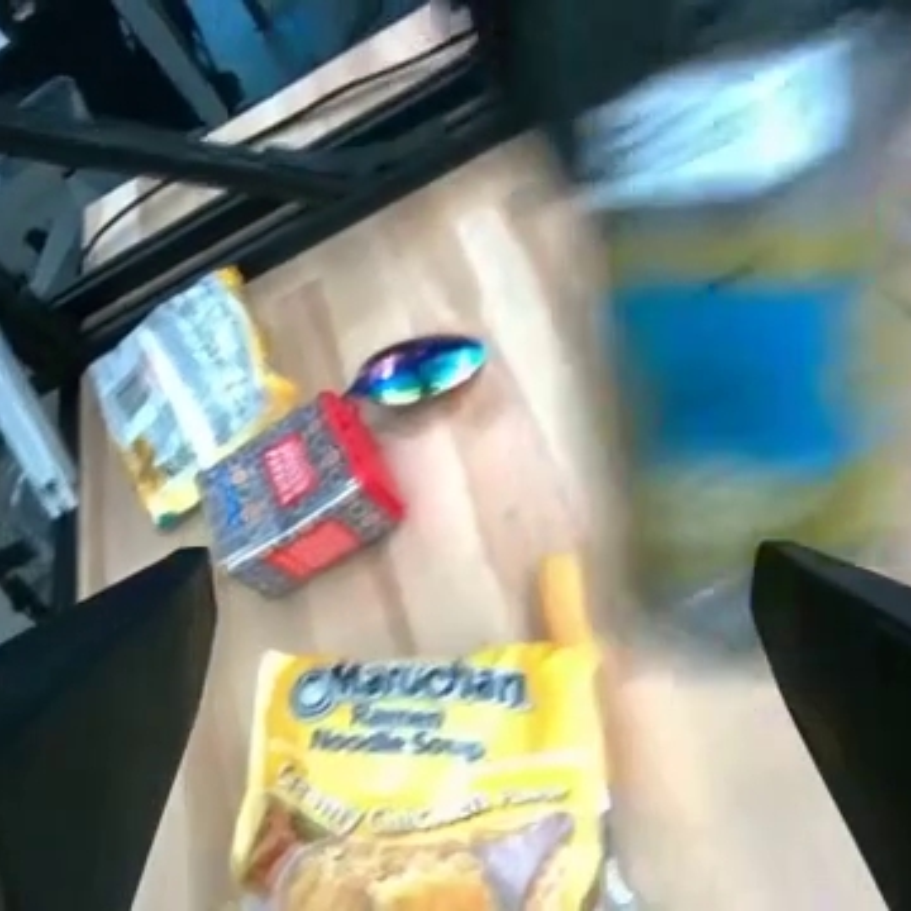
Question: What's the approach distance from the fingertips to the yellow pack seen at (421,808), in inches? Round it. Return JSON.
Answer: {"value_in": 5}

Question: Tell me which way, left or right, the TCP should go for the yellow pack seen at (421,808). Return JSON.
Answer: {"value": "left"}

